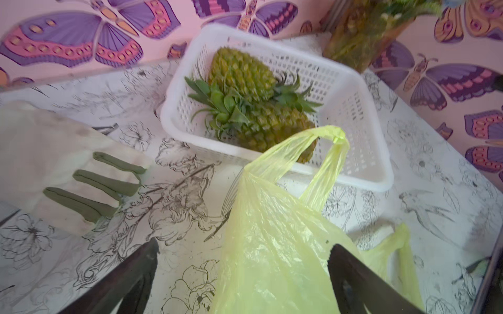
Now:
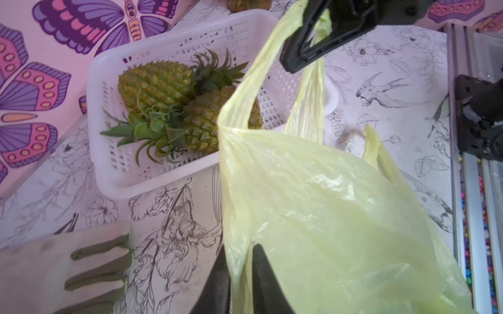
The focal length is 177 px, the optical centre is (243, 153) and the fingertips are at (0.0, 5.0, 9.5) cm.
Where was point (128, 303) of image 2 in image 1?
[110, 225]
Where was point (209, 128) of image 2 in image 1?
[267, 132]
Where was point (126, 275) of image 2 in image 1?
[123, 202]
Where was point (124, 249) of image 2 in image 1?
[136, 179]
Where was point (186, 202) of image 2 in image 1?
[205, 179]
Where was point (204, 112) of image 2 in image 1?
[271, 117]
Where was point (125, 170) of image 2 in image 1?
[182, 117]
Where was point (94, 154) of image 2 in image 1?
[172, 89]
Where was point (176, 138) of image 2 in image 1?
[237, 121]
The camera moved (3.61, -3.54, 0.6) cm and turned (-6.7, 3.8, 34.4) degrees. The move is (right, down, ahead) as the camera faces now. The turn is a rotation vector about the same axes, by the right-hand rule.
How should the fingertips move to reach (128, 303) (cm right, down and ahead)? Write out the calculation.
Match in image 1: (110, 225)
Lens distortion: small, but non-square pixels can throw off triangulation
Depth by eye ≈ 24.9 cm
Right of the camera ≈ -16.1 cm
Down from the camera ≈ 19.8 cm
Offset = (right, down, depth) - fingertips = (-16.1, 19.8, 24.9) - (0.0, 5.0, 9.5) = (-16.1, 14.8, 15.4) cm
If I closed now, would that point be between the fingertips? no
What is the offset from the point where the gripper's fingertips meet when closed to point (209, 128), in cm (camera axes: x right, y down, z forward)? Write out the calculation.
Match in image 1: (267, 132)
Lens distortion: small
With the camera's turn undone = (267, 132) rotated by (6.7, -3.8, -34.4) degrees = (234, 105)
Parallax in x = 234 - 209 = 25 px
Pixels from centre = 234 - 243 = -9 px
Depth = (focal length × move right - pixels from centre × move ahead) / parallax = (177 × 3.61 - (-9) × 0.6) / 25 = (638.97 - (-5.4)) / 25 = 644.37 / 25 = 25.8 cm
Right of the camera ≈ -4.9 cm
Down from the camera ≈ -3.5 cm
Offset = (right, down, depth) - fingertips = (-4.9, -3.5, 25.8) - (0.0, 5.0, 9.5) = (-4.9, -8.5, 16.3) cm
If I closed now, would that point be between the fingertips? no
